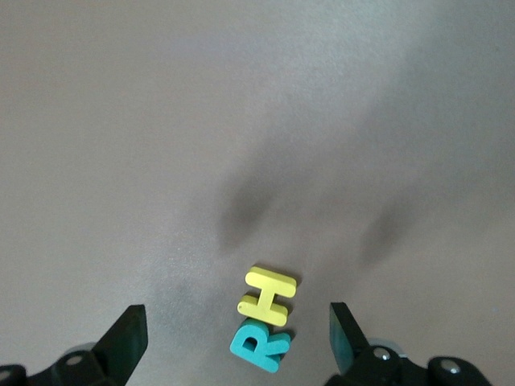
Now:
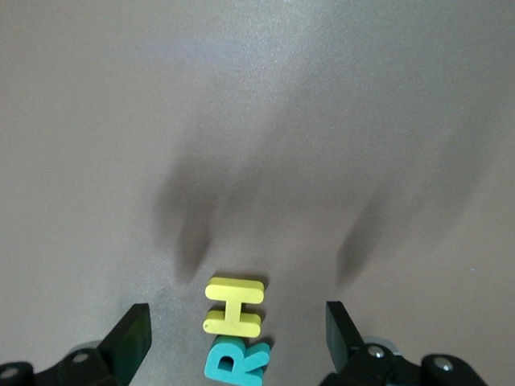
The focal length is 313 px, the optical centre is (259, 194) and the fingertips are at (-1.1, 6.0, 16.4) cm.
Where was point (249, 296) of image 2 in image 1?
[282, 289]
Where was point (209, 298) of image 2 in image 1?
[247, 284]
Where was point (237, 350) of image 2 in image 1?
[262, 334]
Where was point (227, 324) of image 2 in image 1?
[258, 309]
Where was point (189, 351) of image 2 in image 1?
[219, 326]
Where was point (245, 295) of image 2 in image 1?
[279, 287]
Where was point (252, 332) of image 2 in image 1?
[278, 321]
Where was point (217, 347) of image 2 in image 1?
[245, 328]
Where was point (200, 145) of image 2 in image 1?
[266, 152]
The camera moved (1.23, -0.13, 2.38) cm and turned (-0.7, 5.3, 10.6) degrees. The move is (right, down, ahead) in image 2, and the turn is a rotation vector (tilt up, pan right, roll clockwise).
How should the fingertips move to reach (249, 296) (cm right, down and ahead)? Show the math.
Same point in image 1: (282, 289)
Lens distortion: small
With the camera's turn undone = (282, 289) rotated by (0.7, -5.3, -10.6) degrees = (270, 281)
Parallax in x = 270 - 249 = 21 px
Pixels from centre = 270 - 259 = 11 px
Depth = (focal length * move right - pixels from centre * move ahead) / parallax = (313 * 1.23 - 11 * 2.38) / 21 = (384.99 - 26.18) / 21 = 358.81 / 21 = 17.1 cm
Right of the camera = (x - centre x) * depth / focal length = (249 - 259) * 17.1 / 313 = -0.5 cm
Down from the camera = (y - centre y) * depth / focal length = (296 - 194) * 17.1 / 313 = 5.6 cm
Offset = (right, down, depth) - fingertips = (-0.5, 5.6, 17.1) - (-1.1, 6.0, 16.4) = (0.6, -0.4, 0.7) cm
Between the fingers? maybe
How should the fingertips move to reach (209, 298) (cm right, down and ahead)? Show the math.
Same point in image 1: (247, 284)
Lens distortion: small
With the camera's turn undone = (247, 284) rotated by (0.7, -5.3, -10.6) degrees = (235, 284)
Parallax in x = 235 - 209 = 26 px
Pixels from centre = 235 - 259 = -24 px
Depth = (focal length * move right - pixels from centre * move ahead) / parallax = (313 * 1.23 - (-24) * 2.38) / 26 = (384.99 - (-57.12)) / 26 = 442.11 / 26 = 17.0 cm
Right of the camera = (x - centre x) * depth / focal length = (209 - 259) * 17.0 / 313 = -2.7 cm
Down from the camera = (y - centre y) * depth / focal length = (298 - 194) * 17.0 / 313 = 5.6 cm
Offset = (right, down, depth) - fingertips = (-2.7, 5.6, 17.0) - (-1.1, 6.0, 16.4) = (-1.6, -0.4, 0.6) cm
Between the fingers? maybe
